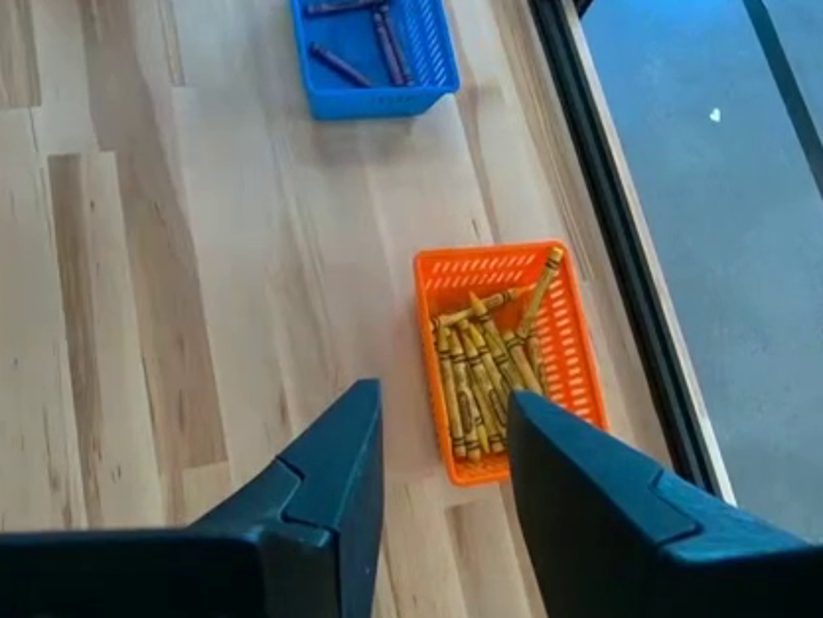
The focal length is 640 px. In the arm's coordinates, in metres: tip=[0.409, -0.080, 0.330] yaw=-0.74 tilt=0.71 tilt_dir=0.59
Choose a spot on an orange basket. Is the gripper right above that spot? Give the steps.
Orange basket: at (492, 269)
Where the gripper would land: (310, 489)
Error right in the picture ~ 0.117 m
Error up in the picture ~ 0.148 m
Picture right, in the arm's axes = (cos(yaw), sin(yaw)) = (cos(-0.74), sin(-0.74)) = (0.738, -0.674)
Picture up, in the arm's axes = (-sin(yaw), cos(yaw)) = (0.674, 0.738)
Move = error right * picture right + error up * picture up = 0.117 * (0.738, -0.674) + 0.148 * (0.674, 0.738) = (0.186, 0.030) m
New position = tip + move = (0.409, -0.080) + (0.186, 0.030) = (0.595, -0.050) m
Length of the move = sqrt(0.186**2 + 0.030**2) = 0.188 m
Lined up (within 0.02 m)? 0.188 >= 0.02, so no
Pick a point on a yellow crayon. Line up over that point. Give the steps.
Yellow crayon: at (557, 251)
Where the gripper would land: (310, 489)
Error right in the picture ~ 0.159 m
Error up in the picture ~ 0.158 m
Picture right, in the arm's axes = (cos(yaw), sin(yaw)) = (cos(-0.74), sin(-0.74)) = (0.738, -0.674)
Picture up, in the arm's axes = (-sin(yaw), cos(yaw)) = (0.674, 0.738)
Move = error right * picture right + error up * picture up = 0.159 * (0.738, -0.674) + 0.158 * (0.674, 0.738) = (0.224, 0.009) m
New position = tip + move = (0.409, -0.080) + (0.224, 0.009) = (0.633, -0.071) m
Length of the move = sqrt(0.224**2 + 0.009**2) = 0.224 m
Lined up before the move (within 0.02 m)? 0.224 >= 0.02, so no
